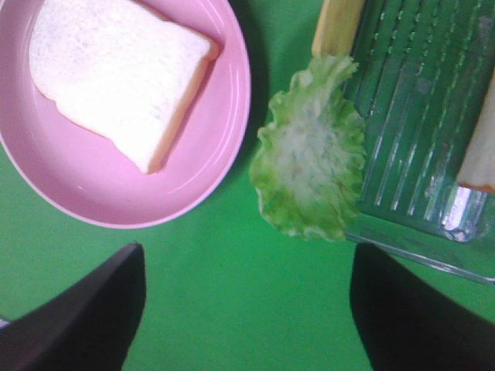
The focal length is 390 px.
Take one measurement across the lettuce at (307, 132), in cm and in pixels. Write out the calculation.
Physical span ~ 8.7 cm
Edges: (307, 69), (307, 239)
Span in the image = 239 - 69 = 170 px
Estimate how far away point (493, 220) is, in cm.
25.2
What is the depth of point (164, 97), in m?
0.27
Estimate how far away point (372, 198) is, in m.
0.27
